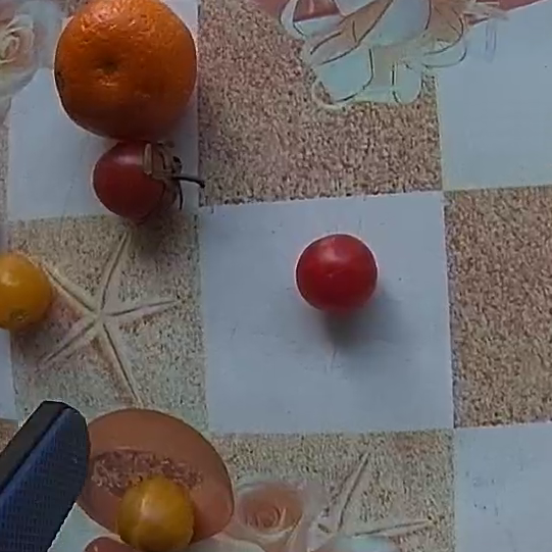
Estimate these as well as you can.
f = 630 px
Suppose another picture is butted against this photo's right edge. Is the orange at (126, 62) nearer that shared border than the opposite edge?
No.

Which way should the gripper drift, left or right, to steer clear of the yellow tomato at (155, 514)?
Right.

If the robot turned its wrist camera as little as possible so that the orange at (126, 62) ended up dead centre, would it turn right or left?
Left.

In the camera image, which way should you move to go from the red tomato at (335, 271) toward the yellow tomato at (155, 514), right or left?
Left.

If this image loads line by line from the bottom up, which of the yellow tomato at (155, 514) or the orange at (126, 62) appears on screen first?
The yellow tomato.

